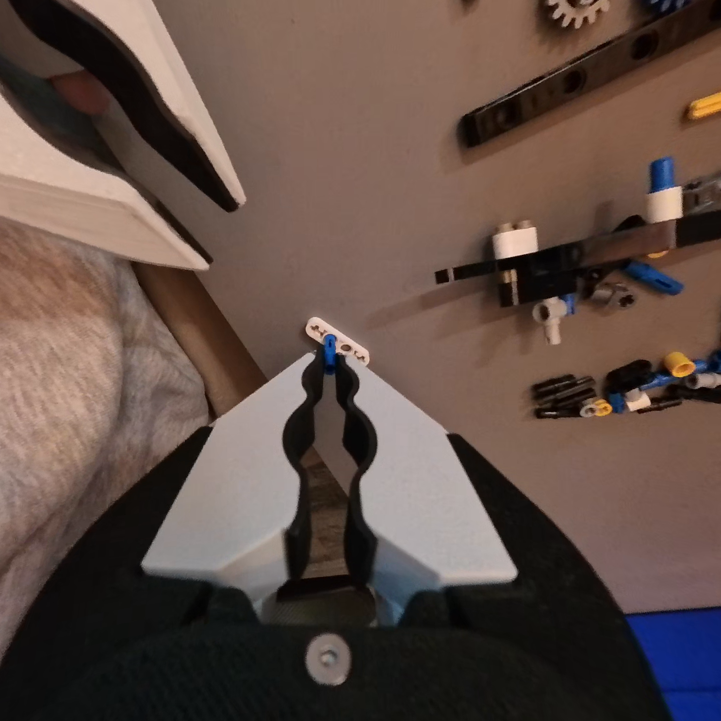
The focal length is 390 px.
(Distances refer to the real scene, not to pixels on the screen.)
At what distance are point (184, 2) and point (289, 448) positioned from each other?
122 mm

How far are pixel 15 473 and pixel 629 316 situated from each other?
0.729 feet

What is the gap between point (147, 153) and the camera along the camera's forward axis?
0.421 feet

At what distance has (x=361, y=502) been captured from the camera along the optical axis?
0.074m

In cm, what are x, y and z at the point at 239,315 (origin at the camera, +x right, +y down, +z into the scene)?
(-5.1, -1.8, 16.2)

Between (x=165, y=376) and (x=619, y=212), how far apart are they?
0.190 metres

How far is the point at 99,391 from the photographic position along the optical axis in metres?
0.137

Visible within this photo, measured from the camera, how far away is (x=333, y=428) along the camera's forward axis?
7.85 inches

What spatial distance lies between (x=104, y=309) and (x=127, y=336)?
1.9 centimetres

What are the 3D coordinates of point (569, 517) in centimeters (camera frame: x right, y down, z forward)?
(12.4, 9.6, 23.9)

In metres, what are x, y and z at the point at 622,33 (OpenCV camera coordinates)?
(0.067, -0.084, 0.115)

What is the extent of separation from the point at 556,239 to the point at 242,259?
0.369 ft

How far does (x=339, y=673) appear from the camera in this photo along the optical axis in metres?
0.049

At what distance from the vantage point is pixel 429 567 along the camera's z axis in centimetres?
6.3

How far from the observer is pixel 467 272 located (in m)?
0.128

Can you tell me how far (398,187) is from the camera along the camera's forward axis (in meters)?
0.136

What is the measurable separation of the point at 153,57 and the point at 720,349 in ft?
0.702

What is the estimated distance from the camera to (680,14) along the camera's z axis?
10.7 cm
